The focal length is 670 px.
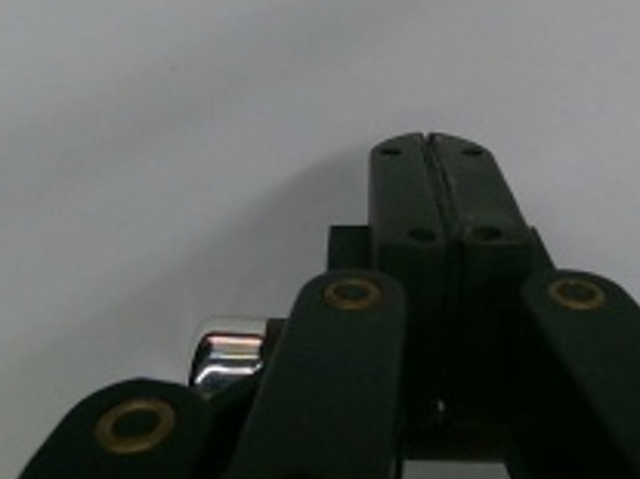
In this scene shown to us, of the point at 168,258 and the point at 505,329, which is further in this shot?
the point at 168,258

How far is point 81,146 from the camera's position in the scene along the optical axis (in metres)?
0.120

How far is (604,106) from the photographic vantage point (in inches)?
4.58

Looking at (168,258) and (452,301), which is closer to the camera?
(452,301)

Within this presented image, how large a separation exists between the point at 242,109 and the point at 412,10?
3.6 centimetres

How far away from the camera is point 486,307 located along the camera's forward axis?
78 millimetres

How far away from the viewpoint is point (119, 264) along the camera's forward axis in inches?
4.56

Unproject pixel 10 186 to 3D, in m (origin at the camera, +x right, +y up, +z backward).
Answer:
(-0.052, 0.009, -0.119)

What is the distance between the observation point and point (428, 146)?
0.326ft

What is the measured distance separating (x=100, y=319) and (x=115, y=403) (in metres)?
0.053

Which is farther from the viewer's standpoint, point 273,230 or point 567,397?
point 273,230

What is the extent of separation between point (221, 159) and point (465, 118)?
0.044 meters

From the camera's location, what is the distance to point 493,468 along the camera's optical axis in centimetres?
10.8

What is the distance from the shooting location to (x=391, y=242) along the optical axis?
0.259 ft

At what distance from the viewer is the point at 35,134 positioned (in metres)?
0.120

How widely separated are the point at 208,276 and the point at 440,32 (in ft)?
0.198

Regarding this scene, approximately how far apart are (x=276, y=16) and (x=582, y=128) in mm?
59

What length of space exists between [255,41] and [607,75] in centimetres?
6.5

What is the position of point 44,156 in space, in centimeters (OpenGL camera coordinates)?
(-4.7, 1.5, -12.0)

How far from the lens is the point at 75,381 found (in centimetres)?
11.3

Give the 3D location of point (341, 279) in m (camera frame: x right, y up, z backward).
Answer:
(0.003, -0.004, -0.077)
